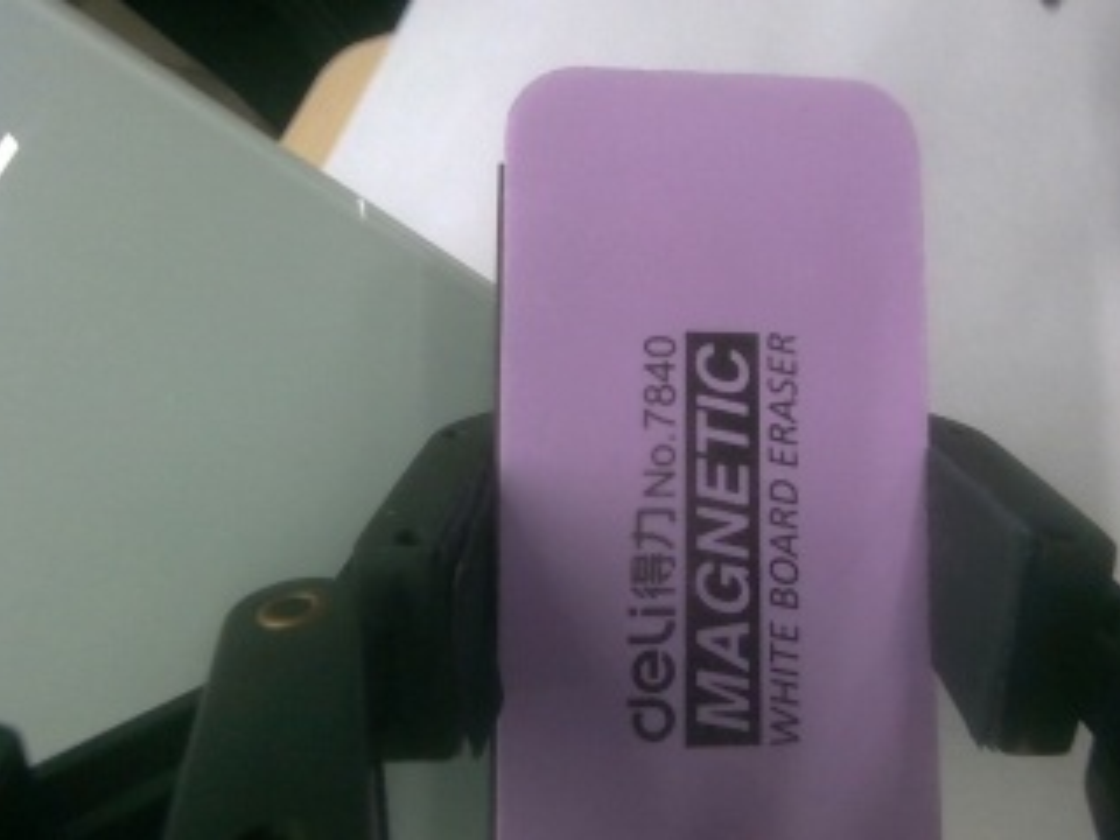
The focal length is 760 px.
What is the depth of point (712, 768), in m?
0.07
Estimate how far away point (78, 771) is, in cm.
6.1
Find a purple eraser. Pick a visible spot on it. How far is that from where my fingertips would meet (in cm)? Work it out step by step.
Where the fingertips would meet: pixel (691, 470), depth ≈ 11.4 cm
Purple eraser: pixel (715, 656), depth ≈ 7.6 cm
Forward = object depth - fingertip depth = 7.6 - 11.4 = -3.8 cm
Right of the fingertips ≈ -0.1 cm
Down from the fingertips ≈ 1.6 cm
Straight-line distance = √(forward² + right² + down²) = √((-3.8)² + (-0.1)² + 1.6²) = 4.1 cm
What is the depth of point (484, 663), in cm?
7.3
